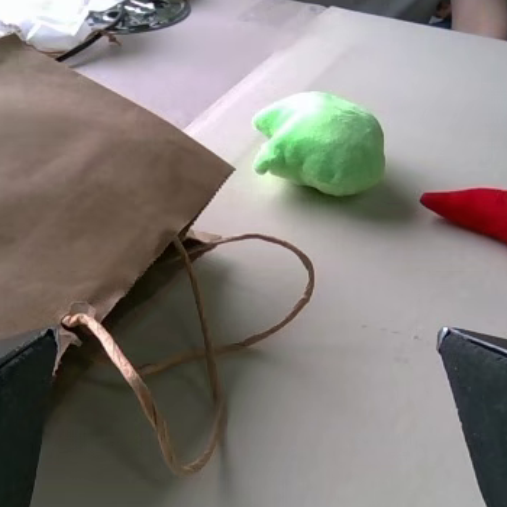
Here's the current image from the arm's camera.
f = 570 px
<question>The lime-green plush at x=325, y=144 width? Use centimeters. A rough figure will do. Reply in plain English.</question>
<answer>It's about 7 cm across.</answer>
